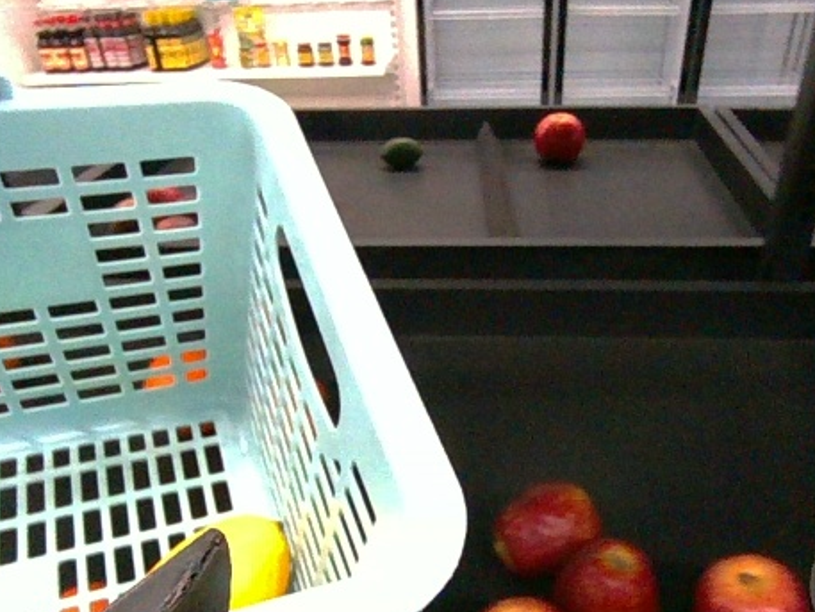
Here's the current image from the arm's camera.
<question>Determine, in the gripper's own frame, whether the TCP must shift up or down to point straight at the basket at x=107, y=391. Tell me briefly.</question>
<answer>Move the gripper down.</answer>
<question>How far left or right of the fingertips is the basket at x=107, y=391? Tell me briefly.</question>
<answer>From here, 21.6 centimetres left.</answer>
